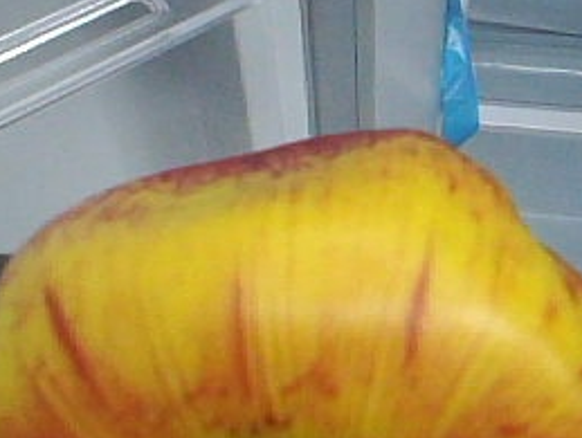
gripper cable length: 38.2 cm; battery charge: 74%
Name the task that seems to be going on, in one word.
Grasping
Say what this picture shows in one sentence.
A yellow and red streaked object that looks like an apple fills the foreground, with what appears to be an open fridge with a clear plastic door shelf and a bit of blue plastic behind it.
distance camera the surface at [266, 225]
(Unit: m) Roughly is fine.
Approximately 0.09 meters.
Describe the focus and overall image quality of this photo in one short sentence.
The photo is somewhat soft and grainy, with little fine detail.
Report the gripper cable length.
38.2 cm
